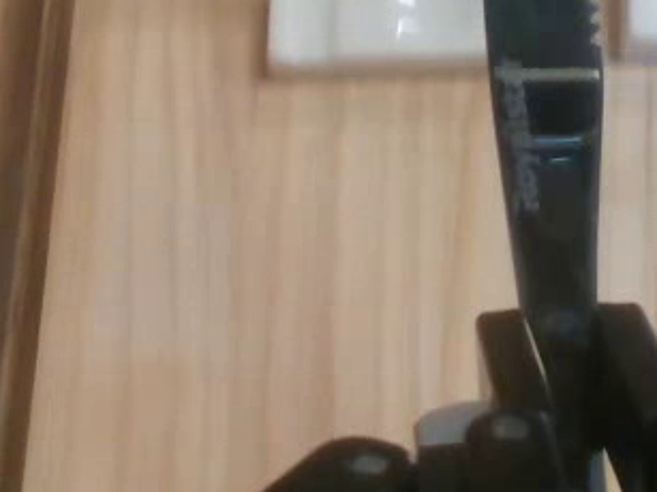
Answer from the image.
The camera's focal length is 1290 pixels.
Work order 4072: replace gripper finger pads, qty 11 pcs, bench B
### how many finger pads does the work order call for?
It calls for 11 pcs.

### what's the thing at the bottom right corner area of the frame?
It's the black gripper, with its fingers pointing up into the view.

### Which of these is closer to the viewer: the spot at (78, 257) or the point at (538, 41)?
the point at (538, 41)

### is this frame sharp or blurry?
It's blurry, with soft edges and little fine detail.

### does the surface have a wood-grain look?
Yes, it has a light wood-grain pattern.

